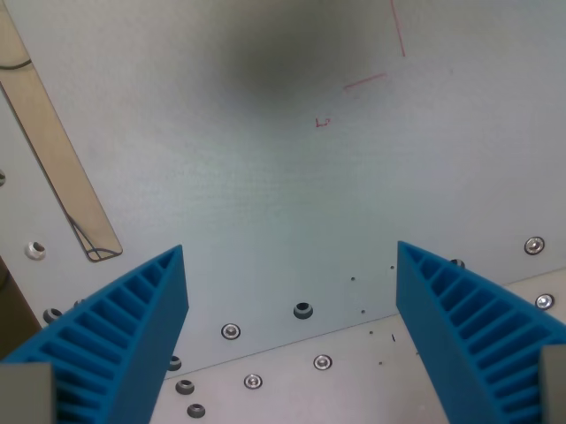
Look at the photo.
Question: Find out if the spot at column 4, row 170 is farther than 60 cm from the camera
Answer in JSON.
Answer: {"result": false}

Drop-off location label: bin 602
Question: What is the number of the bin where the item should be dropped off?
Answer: The item should go in bin 602.

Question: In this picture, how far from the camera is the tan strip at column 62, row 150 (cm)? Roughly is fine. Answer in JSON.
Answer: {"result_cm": 43}

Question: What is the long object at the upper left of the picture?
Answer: A flat tan wooden strip

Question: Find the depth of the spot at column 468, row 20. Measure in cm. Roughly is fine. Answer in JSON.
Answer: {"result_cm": 40}

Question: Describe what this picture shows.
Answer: Two blue ribbed gripper fingers reach over a pale surface dotted with screws and holes, with a tan strip at the left and some red marks near the top.

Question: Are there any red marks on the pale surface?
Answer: Yes, there are a few thin red marks on it.

